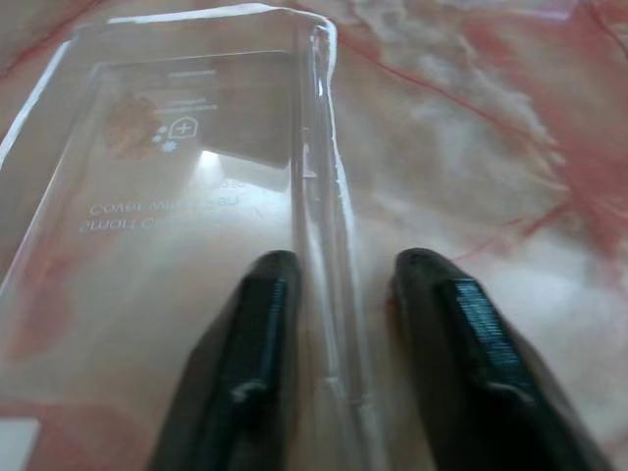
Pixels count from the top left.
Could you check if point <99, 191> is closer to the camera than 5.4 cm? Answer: nope
